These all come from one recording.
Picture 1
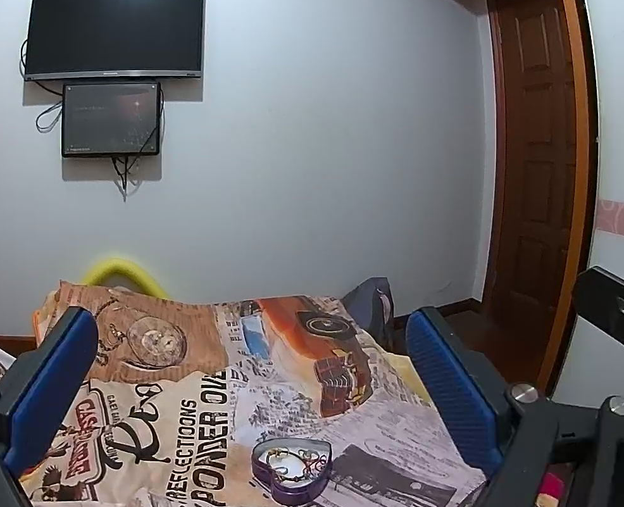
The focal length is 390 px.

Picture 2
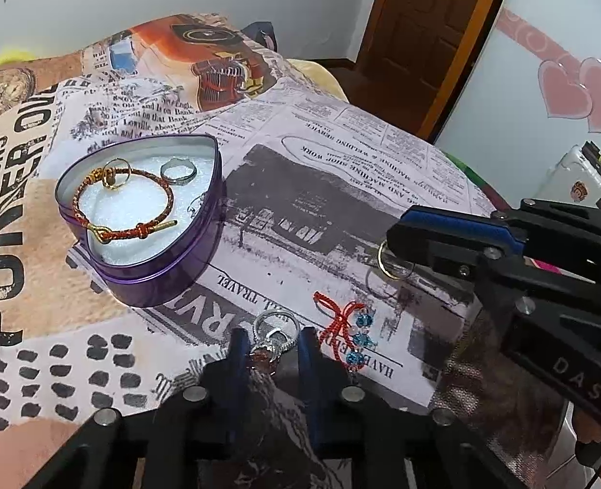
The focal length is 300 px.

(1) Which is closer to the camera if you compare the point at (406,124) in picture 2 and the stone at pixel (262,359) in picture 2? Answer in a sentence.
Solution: Checking the point at (406,124) in picture 2 against the stone at pixel (262,359) in picture 2, the one with less depth is the stone at pixel (262,359) in picture 2.
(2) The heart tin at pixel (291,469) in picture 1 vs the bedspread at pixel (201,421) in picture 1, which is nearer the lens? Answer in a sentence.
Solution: Checking the heart tin at pixel (291,469) in picture 1 against the bedspread at pixel (201,421) in picture 1, the one with less depth is the heart tin.
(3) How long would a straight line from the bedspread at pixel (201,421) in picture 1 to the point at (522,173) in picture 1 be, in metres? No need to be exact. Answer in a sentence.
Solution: The vector from the bedspread at pixel (201,421) in picture 1 to the point at (522,173) in picture 1 has a length of 2.1 meters.
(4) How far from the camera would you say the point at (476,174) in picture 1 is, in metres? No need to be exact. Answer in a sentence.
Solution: Measured from the camera, the point at (476,174) in picture 1 is 2.2 meters away.
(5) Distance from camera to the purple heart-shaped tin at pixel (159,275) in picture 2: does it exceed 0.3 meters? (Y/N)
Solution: N
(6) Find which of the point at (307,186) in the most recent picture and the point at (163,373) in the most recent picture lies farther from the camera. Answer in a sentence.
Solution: Between the point at (163,373) in the most recent picture and the point at (307,186) in the most recent picture, the one that lies farther from the camera is the point at (307,186) in the most recent picture.
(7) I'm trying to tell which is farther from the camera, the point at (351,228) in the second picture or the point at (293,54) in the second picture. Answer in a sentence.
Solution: Given the point at (351,228) in the second picture and the point at (293,54) in the second picture, the farther one from the lens is the point at (293,54) in the second picture.
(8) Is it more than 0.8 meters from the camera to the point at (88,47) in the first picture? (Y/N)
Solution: Y
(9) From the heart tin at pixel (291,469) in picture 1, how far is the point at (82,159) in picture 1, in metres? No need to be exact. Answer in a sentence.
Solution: A straight line from the heart tin at pixel (291,469) in picture 1 to the point at (82,159) in picture 1 would be 1.4 meters long.
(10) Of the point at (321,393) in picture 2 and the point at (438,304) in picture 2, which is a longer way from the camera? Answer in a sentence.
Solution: Of the point at (321,393) in picture 2 and the point at (438,304) in picture 2, the one sitting further away is the point at (438,304) in picture 2.
